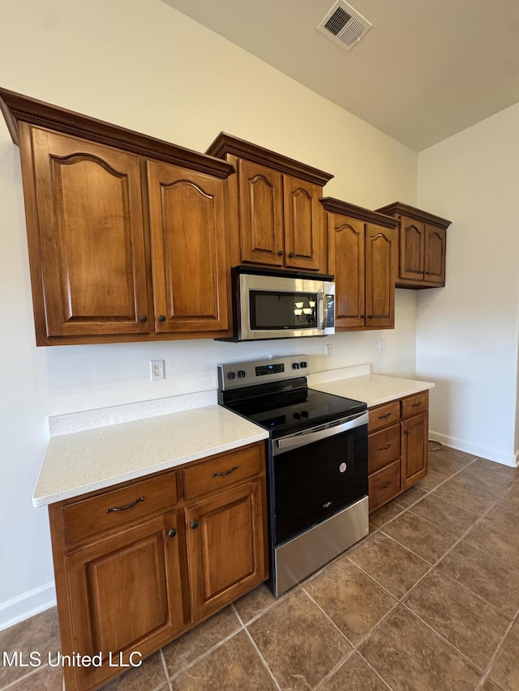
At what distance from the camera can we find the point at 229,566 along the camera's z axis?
4.60 feet

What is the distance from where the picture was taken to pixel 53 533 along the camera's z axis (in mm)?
1003

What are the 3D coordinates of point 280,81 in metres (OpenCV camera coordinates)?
(0.16, -2.02, 2.21)

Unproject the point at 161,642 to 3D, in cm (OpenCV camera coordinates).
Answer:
(-42, 128, 124)

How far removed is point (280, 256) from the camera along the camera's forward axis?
1.80m

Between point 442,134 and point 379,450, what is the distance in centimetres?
328

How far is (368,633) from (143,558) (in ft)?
3.65

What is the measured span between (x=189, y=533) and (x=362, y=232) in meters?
2.28

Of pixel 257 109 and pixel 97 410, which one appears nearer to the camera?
pixel 97 410

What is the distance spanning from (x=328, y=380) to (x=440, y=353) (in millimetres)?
1621

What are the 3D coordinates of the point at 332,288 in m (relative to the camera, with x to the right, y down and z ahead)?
(0.51, -0.39, 2.00)

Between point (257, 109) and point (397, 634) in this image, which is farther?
point (257, 109)

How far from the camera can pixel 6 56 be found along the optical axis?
134 centimetres

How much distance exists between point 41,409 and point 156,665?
1.28m

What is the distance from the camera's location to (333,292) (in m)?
2.01

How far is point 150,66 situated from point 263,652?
122 inches

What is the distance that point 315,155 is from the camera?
2.45 meters

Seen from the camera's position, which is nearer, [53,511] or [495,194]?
[53,511]

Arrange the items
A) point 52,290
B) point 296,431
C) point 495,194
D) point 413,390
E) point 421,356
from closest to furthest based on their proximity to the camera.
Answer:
1. point 52,290
2. point 296,431
3. point 413,390
4. point 495,194
5. point 421,356

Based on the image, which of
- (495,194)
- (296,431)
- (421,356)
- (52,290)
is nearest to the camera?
(52,290)

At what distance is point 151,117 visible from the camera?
1701 millimetres

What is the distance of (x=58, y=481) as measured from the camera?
1.04m

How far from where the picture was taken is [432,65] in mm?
2180
